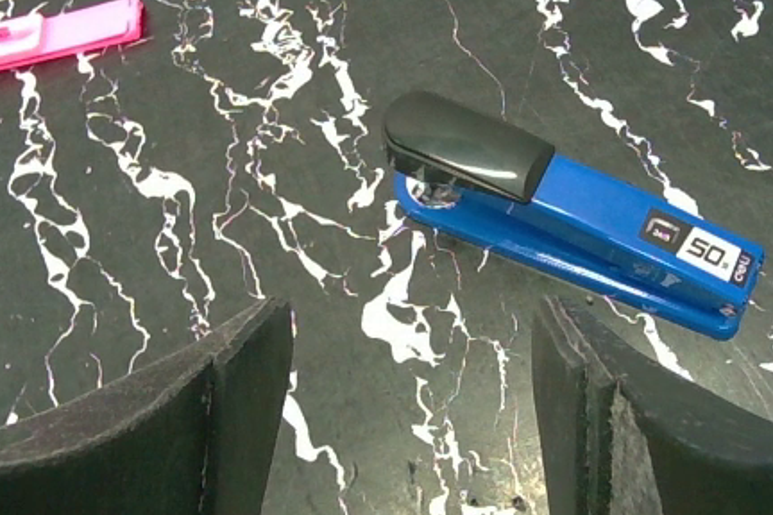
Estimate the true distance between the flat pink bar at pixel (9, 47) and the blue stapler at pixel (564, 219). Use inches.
12.7 in.
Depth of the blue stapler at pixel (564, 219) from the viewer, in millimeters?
248 mm.
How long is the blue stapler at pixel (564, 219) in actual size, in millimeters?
140 mm.
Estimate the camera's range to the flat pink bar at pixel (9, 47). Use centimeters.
37.9 cm.
